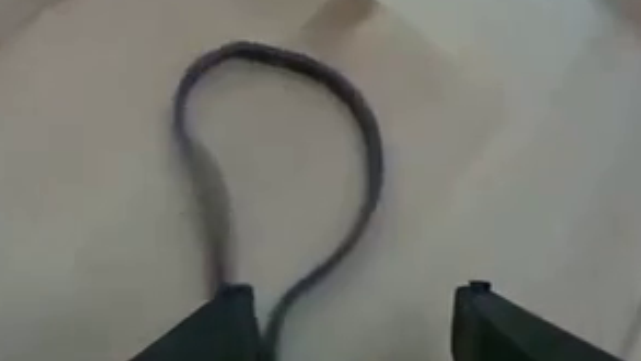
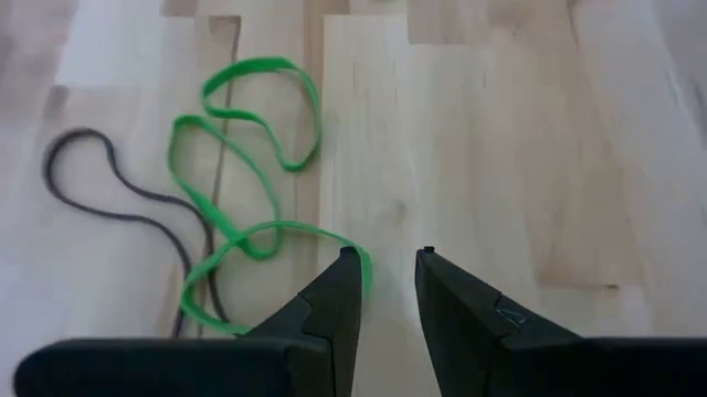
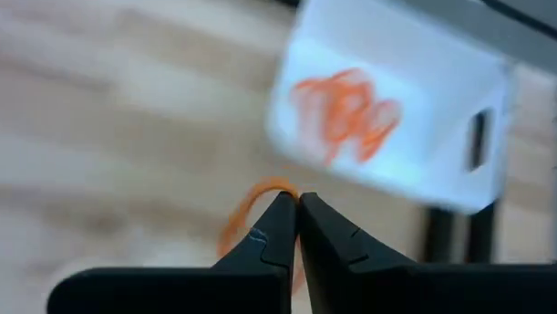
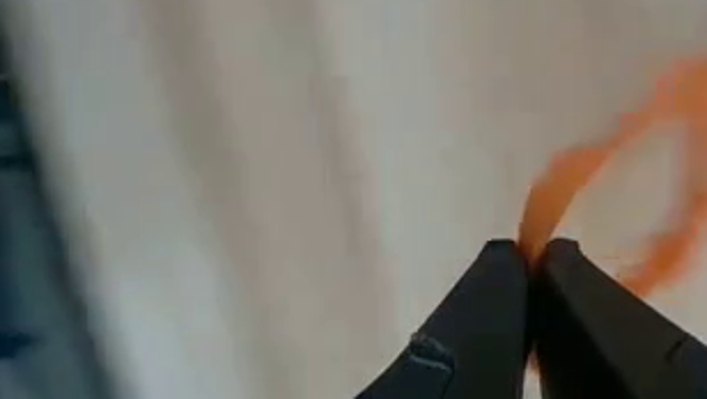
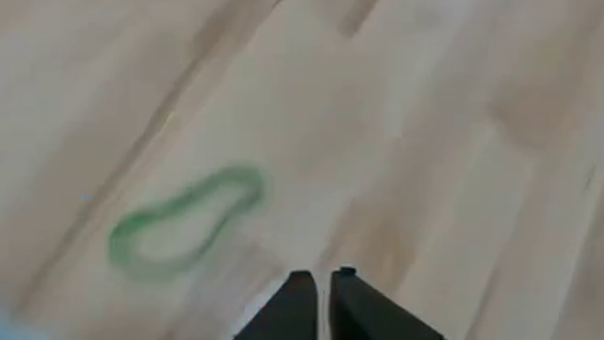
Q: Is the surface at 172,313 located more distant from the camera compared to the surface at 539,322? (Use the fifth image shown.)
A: No
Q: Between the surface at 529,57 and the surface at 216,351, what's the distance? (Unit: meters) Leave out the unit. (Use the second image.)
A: 0.200
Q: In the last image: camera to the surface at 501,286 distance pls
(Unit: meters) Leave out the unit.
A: 0.284
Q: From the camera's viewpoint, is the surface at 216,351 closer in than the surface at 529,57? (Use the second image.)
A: Yes
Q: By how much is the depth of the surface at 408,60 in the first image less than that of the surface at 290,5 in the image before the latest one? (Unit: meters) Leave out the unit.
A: 0.072
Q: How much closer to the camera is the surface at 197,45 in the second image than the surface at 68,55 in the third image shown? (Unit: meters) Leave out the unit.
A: 0.057
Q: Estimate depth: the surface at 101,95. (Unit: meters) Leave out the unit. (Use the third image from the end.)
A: 0.242
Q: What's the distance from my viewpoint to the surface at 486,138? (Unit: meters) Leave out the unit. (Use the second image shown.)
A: 0.165
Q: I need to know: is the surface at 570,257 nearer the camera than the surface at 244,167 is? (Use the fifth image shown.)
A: No
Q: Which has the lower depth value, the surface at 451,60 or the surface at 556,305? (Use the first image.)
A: surface at 556,305
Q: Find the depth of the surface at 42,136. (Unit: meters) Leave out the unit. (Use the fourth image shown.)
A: 0.302
